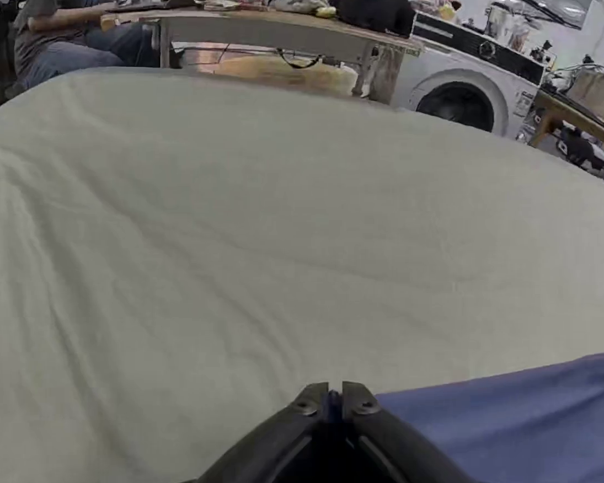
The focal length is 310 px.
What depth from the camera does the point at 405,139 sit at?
0.585 metres

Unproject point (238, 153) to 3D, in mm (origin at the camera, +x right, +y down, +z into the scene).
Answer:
(-91, -124, 426)

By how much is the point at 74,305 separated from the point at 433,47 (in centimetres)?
120.2

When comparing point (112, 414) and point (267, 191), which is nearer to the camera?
point (112, 414)

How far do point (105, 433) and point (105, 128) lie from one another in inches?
17.99

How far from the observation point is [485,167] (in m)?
0.568

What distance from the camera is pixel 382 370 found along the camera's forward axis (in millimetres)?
223

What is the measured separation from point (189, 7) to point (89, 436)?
1005 millimetres

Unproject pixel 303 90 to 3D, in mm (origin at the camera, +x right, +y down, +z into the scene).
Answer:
(-3, -381, 738)

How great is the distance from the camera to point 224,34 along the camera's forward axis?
2.959 ft

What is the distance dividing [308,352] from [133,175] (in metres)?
0.297

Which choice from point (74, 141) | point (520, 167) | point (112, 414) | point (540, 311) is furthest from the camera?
point (520, 167)

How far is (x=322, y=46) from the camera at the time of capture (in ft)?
3.069

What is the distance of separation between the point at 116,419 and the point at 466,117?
4.493 feet

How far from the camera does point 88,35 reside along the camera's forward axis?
90.1 cm

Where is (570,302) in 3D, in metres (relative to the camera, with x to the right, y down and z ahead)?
(0.347, 0.080, 0.304)

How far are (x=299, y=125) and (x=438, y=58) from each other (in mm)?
769

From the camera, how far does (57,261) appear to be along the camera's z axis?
24.2 cm

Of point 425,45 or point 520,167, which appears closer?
point 520,167

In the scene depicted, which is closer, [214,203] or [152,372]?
[152,372]

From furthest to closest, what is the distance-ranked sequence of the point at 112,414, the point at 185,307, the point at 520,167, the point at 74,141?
the point at 520,167 → the point at 74,141 → the point at 185,307 → the point at 112,414

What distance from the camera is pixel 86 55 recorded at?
811mm

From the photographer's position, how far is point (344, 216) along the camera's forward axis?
1.167ft
